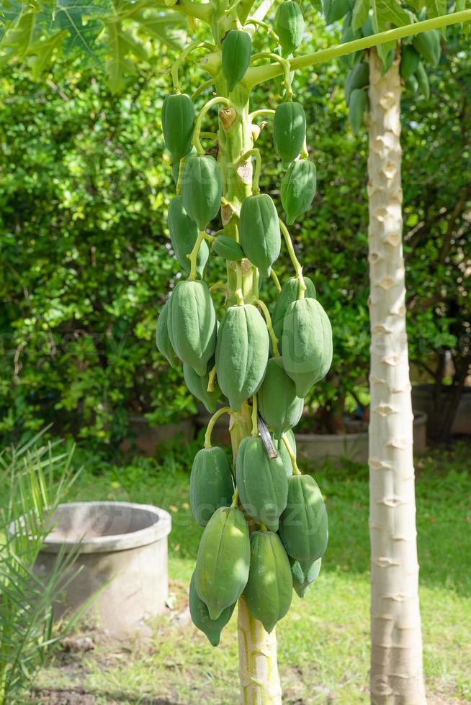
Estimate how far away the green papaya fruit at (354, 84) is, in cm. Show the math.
Edge pixels: (365, 61), (346, 104)
Real size ≈ 14.9 cm
Apparent size = √((365 - 346)² + (104 - 61)²) = 47 px
Focal length ≈ 720 px
Depth = focal length · real size / apparent size = 720 · 14.9 / 47 = 228.3 cm
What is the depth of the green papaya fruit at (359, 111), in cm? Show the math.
Edge pixels: (357, 88), (357, 134)
Real size ≈ 14.1 cm
Apparent size = 134 - 88 = 46 px
Depth = focal length · real size / apparent size = 720 · 14.1 / 46 = 220.7 cm
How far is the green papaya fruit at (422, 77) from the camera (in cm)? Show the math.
Edge pixels: (418, 63), (428, 97)
Real size ≈ 12.6 cm
Apparent size = √((428 - 418)² + (97 - 63)²) = 35 px
Depth = focal length · real size / apparent size = 720 · 12.6 / 35 = 259.2 cm
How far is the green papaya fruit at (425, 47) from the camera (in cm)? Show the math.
Edge pixels: (433, 29), (433, 65)
Real size ≈ 11.2 cm
Apparent size = 65 - 29 = 36 px
Depth = focal length · real size / apparent size = 720 · 11.2 / 36 = 224.0 cm
